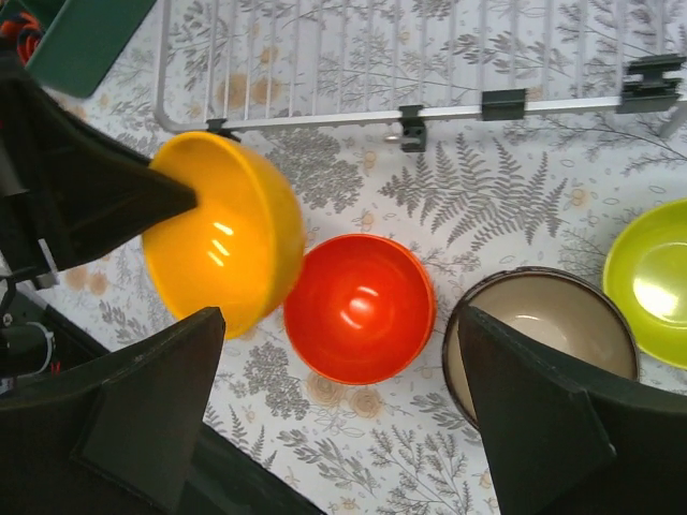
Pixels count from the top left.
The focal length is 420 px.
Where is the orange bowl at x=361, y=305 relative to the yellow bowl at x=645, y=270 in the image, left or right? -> Left.
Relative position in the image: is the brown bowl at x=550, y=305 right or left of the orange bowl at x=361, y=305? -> Right.
